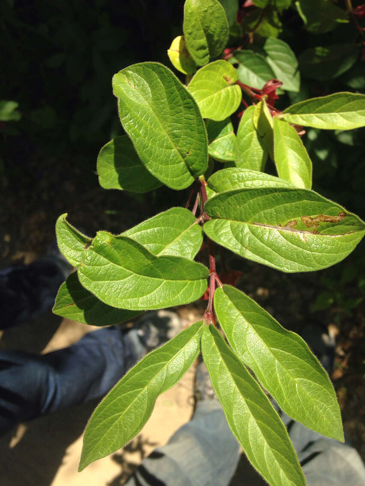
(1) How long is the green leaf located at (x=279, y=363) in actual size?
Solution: 8.3 centimeters
